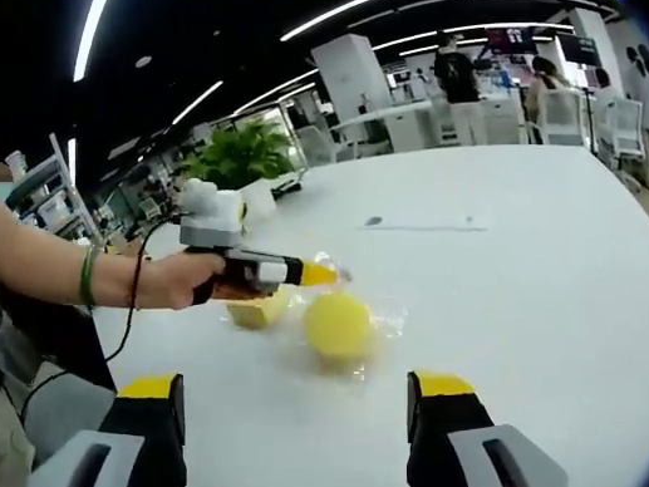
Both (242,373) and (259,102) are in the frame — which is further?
(259,102)

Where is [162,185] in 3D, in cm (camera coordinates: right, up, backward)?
(-369.1, 142.0, -520.1)

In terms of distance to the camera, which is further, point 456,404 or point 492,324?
point 492,324

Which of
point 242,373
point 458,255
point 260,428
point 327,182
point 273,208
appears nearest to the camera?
point 260,428

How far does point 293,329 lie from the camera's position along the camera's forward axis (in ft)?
1.219

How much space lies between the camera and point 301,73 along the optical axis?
15.933 ft

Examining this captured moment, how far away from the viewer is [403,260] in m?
0.428

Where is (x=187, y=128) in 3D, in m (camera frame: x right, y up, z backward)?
(-3.083, 2.741, -5.149)

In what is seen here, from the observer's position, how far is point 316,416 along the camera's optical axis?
0.782ft

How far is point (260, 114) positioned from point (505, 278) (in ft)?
19.355

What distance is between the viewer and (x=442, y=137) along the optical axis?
2786 millimetres

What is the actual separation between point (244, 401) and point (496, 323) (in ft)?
1.061

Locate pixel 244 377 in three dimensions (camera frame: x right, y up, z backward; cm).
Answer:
(-10.6, -18.1, -31.4)

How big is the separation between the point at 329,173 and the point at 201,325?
0.837 metres

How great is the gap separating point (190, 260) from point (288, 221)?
1.716 ft

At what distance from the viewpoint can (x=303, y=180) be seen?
1163mm

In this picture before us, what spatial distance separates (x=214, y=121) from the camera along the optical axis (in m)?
5.356

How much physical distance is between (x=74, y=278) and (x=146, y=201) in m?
6.229

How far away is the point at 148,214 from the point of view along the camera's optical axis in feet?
16.780

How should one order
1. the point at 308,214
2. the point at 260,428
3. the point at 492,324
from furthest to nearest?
the point at 308,214, the point at 492,324, the point at 260,428

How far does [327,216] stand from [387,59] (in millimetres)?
6097

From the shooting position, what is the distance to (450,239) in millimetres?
431

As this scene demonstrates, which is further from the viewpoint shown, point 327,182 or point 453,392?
point 327,182
